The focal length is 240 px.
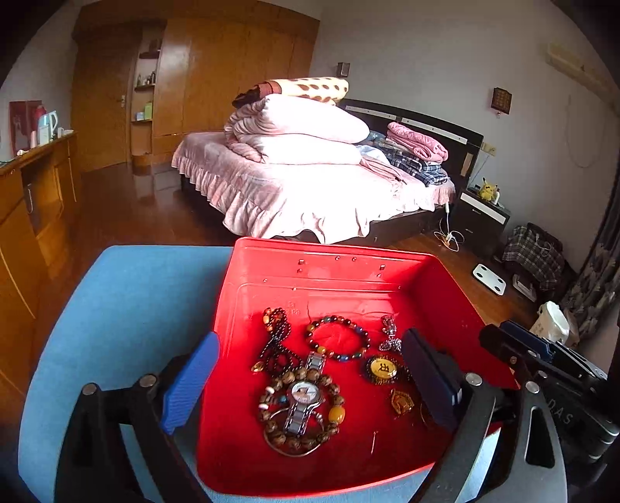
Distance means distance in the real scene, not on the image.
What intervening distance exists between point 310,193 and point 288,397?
2.630 feet

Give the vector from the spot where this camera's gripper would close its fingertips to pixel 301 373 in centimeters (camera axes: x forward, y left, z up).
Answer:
(5.8, 0.7, -5.9)

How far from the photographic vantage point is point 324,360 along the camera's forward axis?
0.21 m

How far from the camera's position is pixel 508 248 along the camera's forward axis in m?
1.53

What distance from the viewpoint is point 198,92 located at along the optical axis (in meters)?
2.23

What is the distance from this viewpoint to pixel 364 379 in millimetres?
206

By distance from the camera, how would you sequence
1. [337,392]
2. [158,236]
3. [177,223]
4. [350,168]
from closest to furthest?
[337,392] → [350,168] → [158,236] → [177,223]

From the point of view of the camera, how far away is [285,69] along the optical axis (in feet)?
8.84

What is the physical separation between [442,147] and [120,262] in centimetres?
187.0

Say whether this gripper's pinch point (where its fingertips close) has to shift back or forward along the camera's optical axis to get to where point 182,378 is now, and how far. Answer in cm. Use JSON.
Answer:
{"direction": "back", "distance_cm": 6.0}

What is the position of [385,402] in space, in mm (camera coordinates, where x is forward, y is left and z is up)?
(187, -70, -130)

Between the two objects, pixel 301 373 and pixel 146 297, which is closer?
pixel 301 373

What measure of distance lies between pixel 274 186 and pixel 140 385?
32.70 inches

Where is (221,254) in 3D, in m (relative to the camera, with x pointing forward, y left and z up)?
(0.325, 0.127, 0.014)

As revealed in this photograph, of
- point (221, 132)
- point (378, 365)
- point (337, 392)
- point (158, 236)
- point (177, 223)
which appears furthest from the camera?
point (221, 132)

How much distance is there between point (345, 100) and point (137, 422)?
11.340 ft

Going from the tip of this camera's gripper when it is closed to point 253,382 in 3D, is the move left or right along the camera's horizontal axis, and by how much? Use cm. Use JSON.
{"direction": "left", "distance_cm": 5.0}

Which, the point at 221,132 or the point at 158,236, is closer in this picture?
the point at 158,236

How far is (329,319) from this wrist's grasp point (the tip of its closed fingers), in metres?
0.13

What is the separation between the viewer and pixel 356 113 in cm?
255.4

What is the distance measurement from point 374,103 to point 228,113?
1.94 metres

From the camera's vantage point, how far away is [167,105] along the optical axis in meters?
2.08

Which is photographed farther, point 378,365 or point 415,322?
point 415,322

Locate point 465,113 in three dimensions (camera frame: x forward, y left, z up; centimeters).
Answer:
(163.7, -155.8, 150.6)

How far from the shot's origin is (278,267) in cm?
27.5

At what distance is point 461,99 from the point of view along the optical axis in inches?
63.28

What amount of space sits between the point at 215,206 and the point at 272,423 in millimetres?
1127
